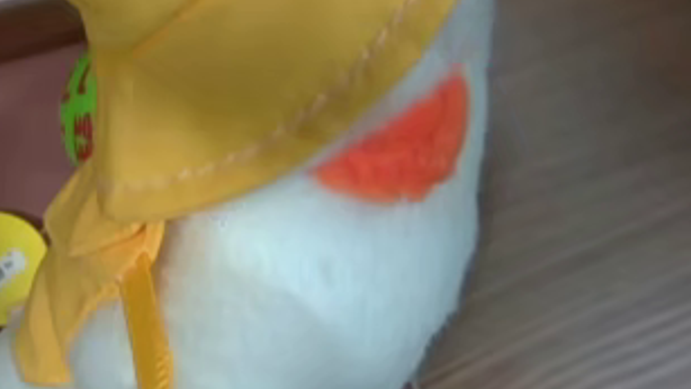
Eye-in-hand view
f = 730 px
Input: camera-to-spot at pixel (46, 21) minus camera-to-spot at pixel (318, 234), in centimeters? Answer in a sentence.
Output: The range offset of the spot at pixel (46, 21) beyond the spot at pixel (318, 234) is 19.4cm.
Input: For this image, is the camera closer to the spot at pixel (250, 201) or not, when compared with the spot at pixel (633, 174)? Reply YES or NO.
Output: YES
Input: Is it the spot at pixel (523, 252) or the spot at pixel (289, 333) that's closer to the camera? Answer in a sentence.
Output: Looking at the spot at pixel (523, 252) and the spot at pixel (289, 333), what sits nearer the lens is the spot at pixel (289, 333).
Input: How far off is the spot at pixel (289, 333) from the spot at pixel (633, 174), in centimeters? Answer in a sentence.
Output: The distance of the spot at pixel (633, 174) from the spot at pixel (289, 333) is about 37.2cm.
